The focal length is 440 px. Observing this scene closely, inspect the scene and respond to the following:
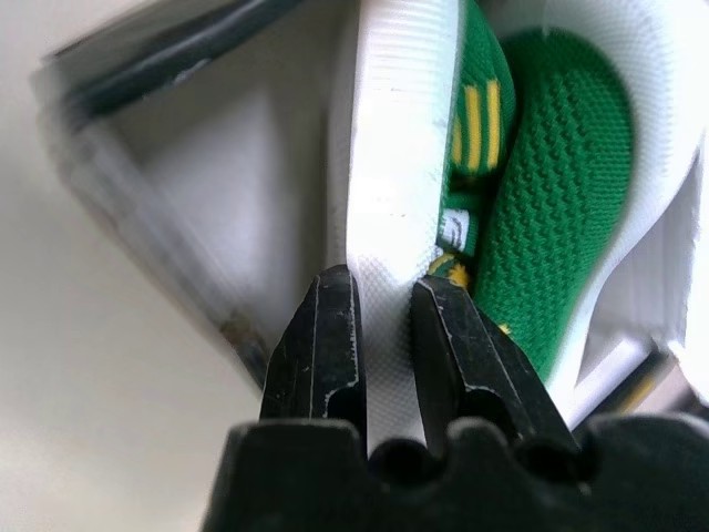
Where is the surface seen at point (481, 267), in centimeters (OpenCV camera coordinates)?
(3.1, 0.1, 10.3)

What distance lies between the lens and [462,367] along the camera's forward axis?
0.066 metres

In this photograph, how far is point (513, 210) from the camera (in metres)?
0.099

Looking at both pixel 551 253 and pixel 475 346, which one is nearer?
pixel 475 346

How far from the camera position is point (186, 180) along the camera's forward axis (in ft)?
0.375

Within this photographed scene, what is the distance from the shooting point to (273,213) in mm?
128

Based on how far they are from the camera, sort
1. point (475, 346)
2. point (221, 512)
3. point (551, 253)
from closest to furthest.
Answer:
point (221, 512) → point (475, 346) → point (551, 253)

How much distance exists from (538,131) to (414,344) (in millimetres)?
54

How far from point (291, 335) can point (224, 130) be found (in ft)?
0.220

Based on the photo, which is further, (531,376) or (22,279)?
(22,279)

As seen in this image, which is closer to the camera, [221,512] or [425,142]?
[221,512]

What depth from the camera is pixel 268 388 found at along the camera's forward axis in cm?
6.5

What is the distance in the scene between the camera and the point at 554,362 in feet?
0.381

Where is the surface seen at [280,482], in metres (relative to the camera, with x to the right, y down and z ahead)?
(-0.008, 0.026, 0.053)

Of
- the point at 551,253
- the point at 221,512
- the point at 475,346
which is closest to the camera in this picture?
the point at 221,512

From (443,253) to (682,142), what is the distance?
5.6 cm

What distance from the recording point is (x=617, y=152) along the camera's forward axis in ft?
0.310

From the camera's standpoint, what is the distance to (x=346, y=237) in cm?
9.2

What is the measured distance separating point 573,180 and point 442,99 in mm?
35

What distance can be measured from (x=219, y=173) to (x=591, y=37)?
0.304ft

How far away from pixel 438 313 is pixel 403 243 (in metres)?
0.019

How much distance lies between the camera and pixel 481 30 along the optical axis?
0.090 m

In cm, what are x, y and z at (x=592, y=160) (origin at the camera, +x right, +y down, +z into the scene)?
(5.3, -2.3, 9.4)
